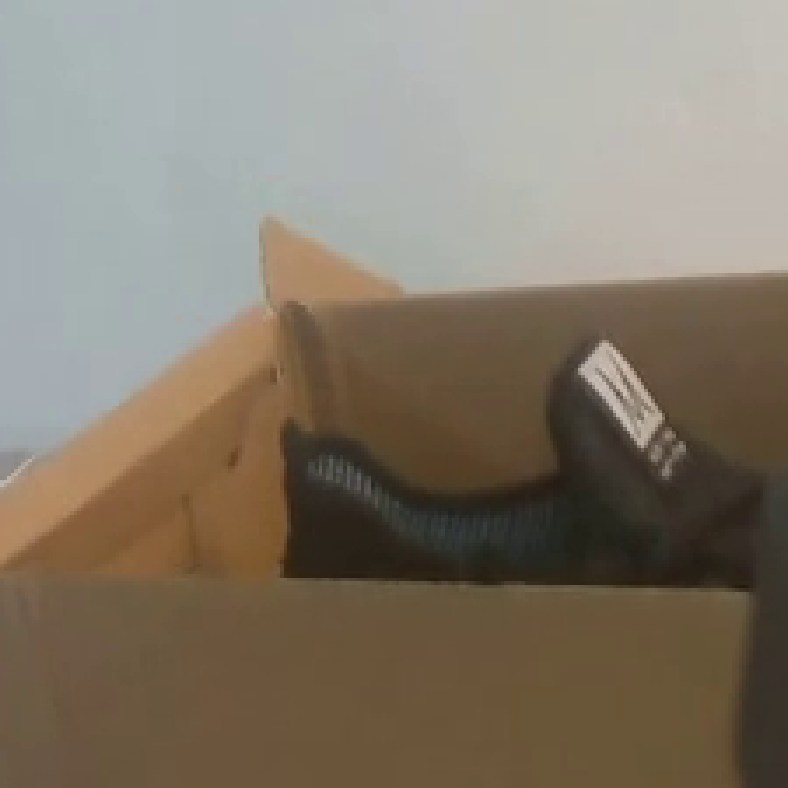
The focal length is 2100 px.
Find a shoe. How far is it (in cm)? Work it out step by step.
Pixel: (660, 495)
Endpoints: (602, 537), (692, 435)
Span in pixels = sqrt((692 - 602)^2 + (537 - 435)^2) = 136 px
Real span ≈ 3.8 cm
Distance = focal length * real span / span in pixels = 2100 * 3.8 / 136 = 58.7 cm
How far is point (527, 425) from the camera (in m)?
0.670
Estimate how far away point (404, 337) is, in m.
0.685
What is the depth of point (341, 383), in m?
0.700
